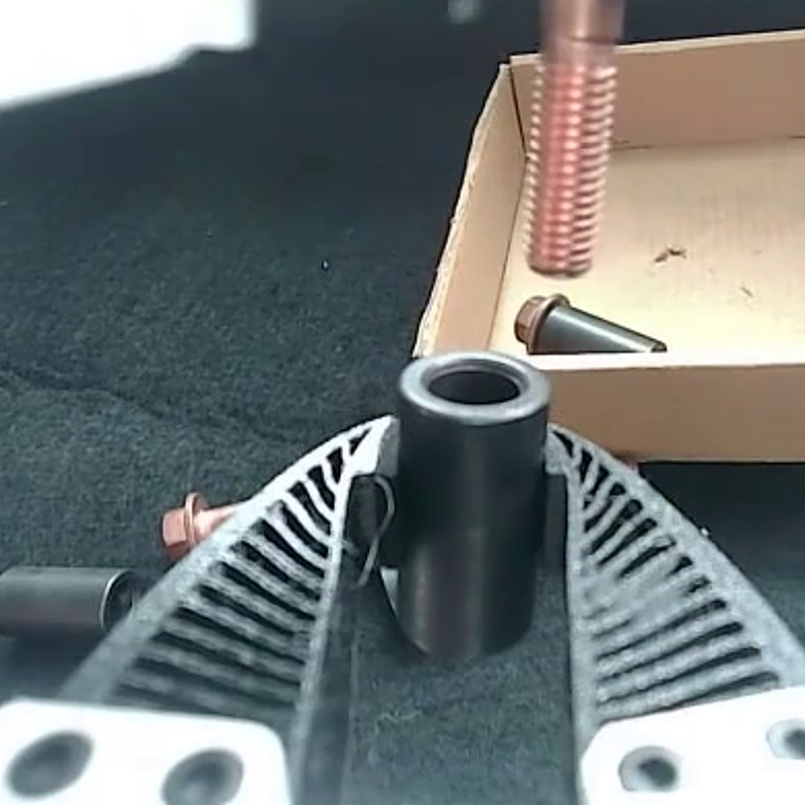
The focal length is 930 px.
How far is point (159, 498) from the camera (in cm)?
28.8
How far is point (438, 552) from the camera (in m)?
0.121
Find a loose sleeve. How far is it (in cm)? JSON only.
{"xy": [60, 599], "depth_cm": 24.8}
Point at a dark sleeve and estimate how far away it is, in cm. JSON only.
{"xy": [467, 527], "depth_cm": 11.8}
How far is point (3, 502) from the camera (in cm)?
30.3
